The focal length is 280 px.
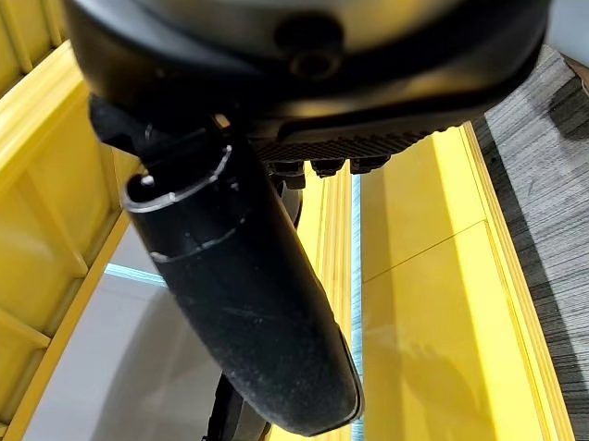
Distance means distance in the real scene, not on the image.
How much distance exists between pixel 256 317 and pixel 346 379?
3.8 cm

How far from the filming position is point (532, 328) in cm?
38.6

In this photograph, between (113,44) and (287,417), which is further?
(287,417)

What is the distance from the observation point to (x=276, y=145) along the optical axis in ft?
0.212

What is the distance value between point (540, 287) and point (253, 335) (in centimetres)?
89.3

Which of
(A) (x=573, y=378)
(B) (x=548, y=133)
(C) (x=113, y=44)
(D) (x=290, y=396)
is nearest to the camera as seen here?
(C) (x=113, y=44)

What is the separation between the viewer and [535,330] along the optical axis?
0.384 meters

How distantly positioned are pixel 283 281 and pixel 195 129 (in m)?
0.035

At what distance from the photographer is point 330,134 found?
6.2 centimetres

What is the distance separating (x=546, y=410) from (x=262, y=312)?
18.56 inches

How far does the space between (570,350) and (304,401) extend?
82.2 centimetres

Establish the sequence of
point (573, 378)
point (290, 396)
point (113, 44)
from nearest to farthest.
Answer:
point (113, 44)
point (290, 396)
point (573, 378)

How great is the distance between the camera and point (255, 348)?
0.062 metres

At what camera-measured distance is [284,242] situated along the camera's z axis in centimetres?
6.1

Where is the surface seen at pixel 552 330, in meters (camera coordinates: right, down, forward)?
(0.593, 0.254, 0.635)

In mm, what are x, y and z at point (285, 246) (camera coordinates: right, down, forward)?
(-2, 6, 61)

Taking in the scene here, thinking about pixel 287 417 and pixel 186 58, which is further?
pixel 287 417

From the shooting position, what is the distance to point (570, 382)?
0.570 m

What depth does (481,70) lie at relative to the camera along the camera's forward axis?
0.167ft

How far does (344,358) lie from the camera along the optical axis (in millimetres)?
77

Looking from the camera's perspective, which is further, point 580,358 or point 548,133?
point 548,133

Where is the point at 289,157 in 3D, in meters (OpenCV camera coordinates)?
(-0.001, -0.016, 0.073)
